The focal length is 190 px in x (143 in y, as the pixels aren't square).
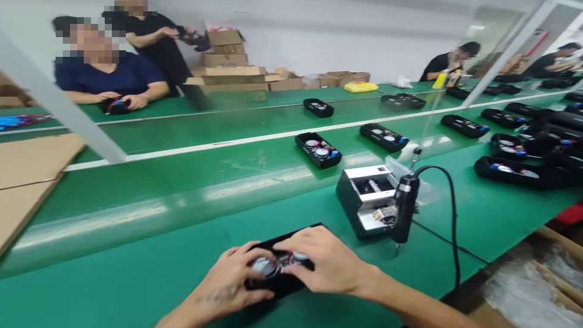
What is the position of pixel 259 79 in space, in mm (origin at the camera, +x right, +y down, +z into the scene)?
(-191, -660, 1065)

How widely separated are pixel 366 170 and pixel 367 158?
351 mm

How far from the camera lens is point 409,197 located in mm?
379

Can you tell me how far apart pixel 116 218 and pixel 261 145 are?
47.7 centimetres

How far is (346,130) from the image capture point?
843mm

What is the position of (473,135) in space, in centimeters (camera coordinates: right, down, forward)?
(96.5, -19.4, 85.5)

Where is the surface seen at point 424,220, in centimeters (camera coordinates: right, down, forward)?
(37.8, 21.4, 52.0)

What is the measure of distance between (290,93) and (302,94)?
96mm

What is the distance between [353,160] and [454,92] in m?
1.59

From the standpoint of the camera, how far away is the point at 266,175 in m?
0.69

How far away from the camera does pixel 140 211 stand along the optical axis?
0.54 m

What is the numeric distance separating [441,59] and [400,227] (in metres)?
2.67

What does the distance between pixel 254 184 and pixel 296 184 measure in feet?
0.44

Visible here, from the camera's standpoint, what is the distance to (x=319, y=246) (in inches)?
12.47

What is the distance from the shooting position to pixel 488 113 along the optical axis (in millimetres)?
1044

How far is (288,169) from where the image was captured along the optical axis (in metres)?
0.71

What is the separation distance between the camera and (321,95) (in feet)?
4.35

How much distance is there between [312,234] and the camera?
35.2 cm
